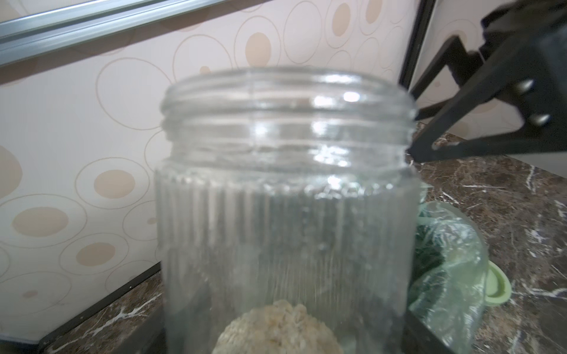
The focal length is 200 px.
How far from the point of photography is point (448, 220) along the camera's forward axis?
0.583 feet

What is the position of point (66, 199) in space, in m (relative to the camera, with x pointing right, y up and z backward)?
(-0.353, -0.035, -0.325)

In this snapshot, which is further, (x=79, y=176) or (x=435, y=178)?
(x=435, y=178)

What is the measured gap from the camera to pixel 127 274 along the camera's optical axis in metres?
0.461

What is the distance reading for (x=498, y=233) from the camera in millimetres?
412

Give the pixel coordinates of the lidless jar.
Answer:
(285,199)

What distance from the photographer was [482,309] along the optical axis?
16.5 centimetres

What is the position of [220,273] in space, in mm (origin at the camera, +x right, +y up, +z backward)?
(-21, -32, -69)

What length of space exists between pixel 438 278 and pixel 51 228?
539 millimetres

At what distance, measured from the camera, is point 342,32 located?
0.477 meters

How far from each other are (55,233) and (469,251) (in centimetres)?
57.2

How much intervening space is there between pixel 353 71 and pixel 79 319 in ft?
2.834

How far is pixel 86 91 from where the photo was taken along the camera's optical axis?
275 mm

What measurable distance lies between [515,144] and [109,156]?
481 millimetres

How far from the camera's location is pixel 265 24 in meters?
0.369

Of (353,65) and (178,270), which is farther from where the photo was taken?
(353,65)

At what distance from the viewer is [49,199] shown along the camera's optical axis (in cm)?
31.2

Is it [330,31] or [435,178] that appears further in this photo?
[435,178]
